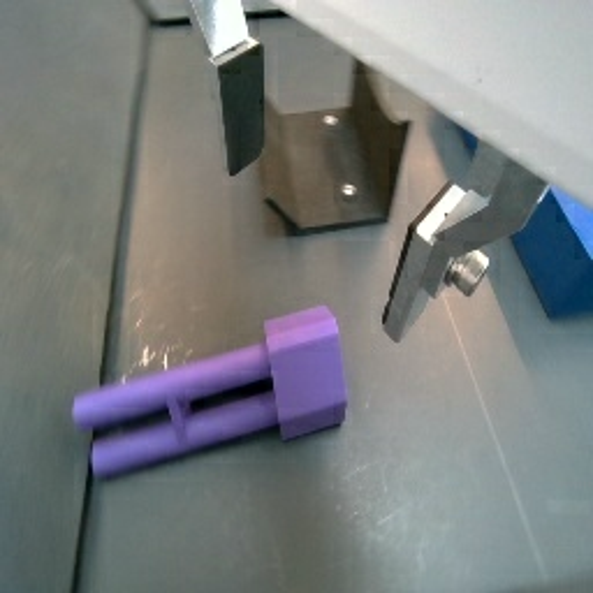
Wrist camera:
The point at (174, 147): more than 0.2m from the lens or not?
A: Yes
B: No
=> A
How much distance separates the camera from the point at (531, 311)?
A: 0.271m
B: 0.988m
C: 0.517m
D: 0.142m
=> A
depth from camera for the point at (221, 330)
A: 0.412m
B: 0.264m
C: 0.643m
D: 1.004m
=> B
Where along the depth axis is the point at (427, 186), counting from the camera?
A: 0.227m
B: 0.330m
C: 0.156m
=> B
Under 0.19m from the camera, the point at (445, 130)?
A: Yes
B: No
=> B
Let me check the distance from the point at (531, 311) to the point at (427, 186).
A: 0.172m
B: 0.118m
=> B
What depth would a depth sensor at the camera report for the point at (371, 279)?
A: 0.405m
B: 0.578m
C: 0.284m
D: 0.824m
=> C
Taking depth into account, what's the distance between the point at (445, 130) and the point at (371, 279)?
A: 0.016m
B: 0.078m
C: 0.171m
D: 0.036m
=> C
